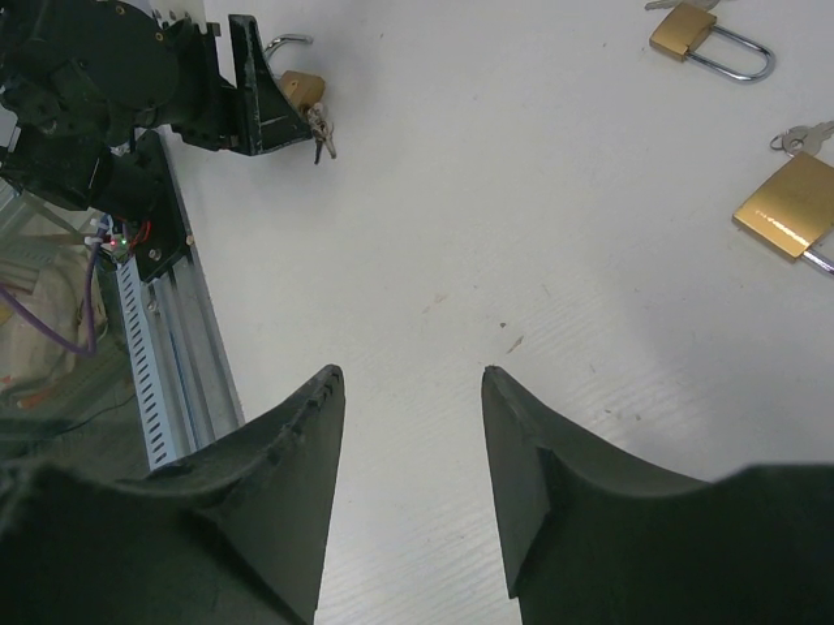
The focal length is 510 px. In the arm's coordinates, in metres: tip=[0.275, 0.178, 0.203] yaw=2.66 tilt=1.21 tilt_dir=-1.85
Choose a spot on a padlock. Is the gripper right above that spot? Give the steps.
Padlock: at (687, 26)
Where the gripper would land: (562, 420)
Error right in the image ≈ 0.101 m
Error up in the image ≈ 0.239 m
Image right, in the arm's axes = (cos(yaw), sin(yaw)) = (cos(2.66), sin(2.66)) = (-0.886, 0.463)
Image up, in the arm's axes = (-sin(yaw), cos(yaw)) = (-0.463, -0.886)
Move = error right * image right + error up * image up = 0.101 * (-0.886, 0.463) + 0.239 * (-0.463, -0.886) = (-0.200, -0.165) m
New position = tip + move = (0.275, 0.178) + (-0.200, -0.165) = (0.075, 0.013) m
Length of the move = sqrt((-0.200)^2 + (-0.165)^2) = 0.259 m
Lined up (within 0.02 m)? 0.259 >= 0.02, so no
